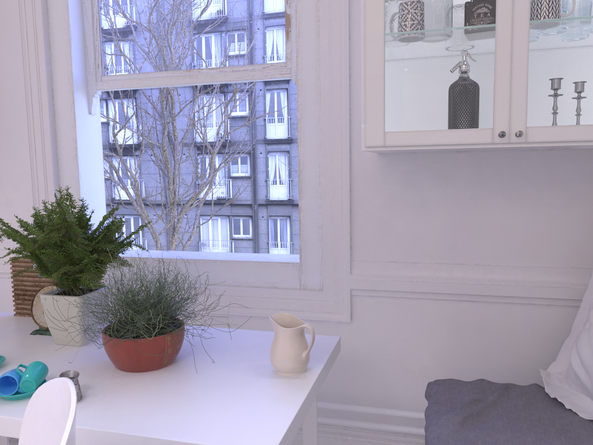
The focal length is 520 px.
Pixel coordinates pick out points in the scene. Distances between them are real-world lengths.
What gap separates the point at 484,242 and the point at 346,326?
61cm

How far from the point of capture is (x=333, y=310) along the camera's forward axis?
6.63ft

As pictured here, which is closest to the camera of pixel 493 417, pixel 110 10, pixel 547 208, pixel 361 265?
pixel 493 417

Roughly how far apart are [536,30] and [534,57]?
0.23 ft

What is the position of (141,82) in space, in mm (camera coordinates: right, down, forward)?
(-688, -623, 2286)

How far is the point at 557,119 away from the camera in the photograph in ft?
4.56

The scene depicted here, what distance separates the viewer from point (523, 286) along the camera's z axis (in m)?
1.81

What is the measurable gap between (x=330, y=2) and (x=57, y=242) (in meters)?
1.27

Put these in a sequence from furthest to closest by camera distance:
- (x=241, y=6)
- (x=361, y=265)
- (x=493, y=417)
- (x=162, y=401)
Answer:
(x=241, y=6), (x=361, y=265), (x=493, y=417), (x=162, y=401)

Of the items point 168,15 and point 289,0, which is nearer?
point 289,0

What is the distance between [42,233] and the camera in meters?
1.57

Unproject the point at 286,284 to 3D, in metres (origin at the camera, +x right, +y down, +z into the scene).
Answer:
(-0.04, 0.26, 2.11)

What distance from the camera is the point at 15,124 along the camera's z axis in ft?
7.65

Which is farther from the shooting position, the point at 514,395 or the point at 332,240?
the point at 332,240

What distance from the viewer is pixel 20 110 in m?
2.32

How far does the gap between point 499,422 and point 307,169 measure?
3.62 ft

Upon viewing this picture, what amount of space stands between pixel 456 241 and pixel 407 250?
180 millimetres

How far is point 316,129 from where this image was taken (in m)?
2.00

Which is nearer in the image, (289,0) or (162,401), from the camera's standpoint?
(162,401)

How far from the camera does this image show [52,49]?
2279 millimetres

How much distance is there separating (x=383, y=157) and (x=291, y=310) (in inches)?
27.7

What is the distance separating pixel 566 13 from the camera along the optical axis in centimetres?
135

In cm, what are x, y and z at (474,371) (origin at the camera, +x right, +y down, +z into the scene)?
(66, 55, 191)
